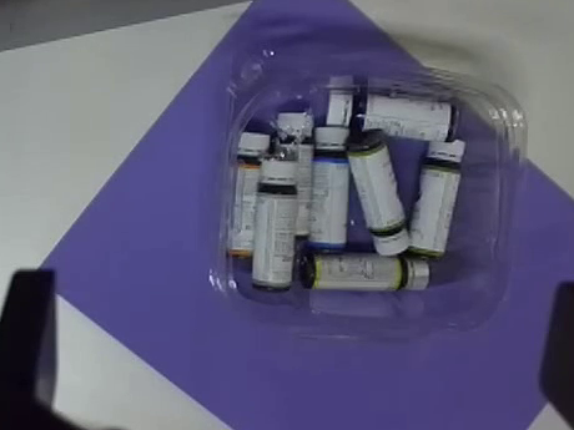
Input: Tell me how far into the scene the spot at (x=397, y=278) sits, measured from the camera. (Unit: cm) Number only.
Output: 59.3
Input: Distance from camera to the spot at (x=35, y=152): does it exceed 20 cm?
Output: Yes
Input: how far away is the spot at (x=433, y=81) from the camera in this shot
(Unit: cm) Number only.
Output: 59.7
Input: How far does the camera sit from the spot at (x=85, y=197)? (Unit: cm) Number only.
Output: 55.5
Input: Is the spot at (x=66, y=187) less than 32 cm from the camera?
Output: No
